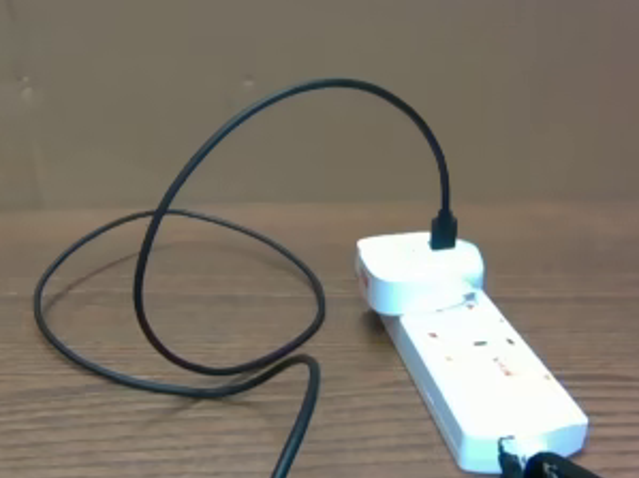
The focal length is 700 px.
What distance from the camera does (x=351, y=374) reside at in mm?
411

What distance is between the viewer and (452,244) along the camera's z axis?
44.0 cm

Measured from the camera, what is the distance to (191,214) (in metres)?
0.598

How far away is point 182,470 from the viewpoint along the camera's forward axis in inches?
13.16

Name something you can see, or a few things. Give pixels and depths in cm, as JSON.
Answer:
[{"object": "charger", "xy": [428, 274], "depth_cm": 42.2}]

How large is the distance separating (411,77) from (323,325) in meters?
0.247

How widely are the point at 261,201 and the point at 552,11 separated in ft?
0.911

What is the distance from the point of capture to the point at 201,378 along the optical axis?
399 millimetres

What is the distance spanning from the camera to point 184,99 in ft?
1.907

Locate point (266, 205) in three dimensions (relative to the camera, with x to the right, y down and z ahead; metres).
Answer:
(-0.049, -0.030, 0.621)

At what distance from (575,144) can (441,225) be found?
0.861ft

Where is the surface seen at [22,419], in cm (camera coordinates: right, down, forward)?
(-16.2, 9.9, 35.7)

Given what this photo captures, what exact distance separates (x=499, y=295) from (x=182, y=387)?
0.754 ft

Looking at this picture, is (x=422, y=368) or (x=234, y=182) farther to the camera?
(x=234, y=182)

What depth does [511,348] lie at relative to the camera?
1.292ft

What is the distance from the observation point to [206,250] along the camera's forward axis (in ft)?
1.778

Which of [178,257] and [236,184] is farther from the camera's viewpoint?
[236,184]

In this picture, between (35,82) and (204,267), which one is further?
(35,82)
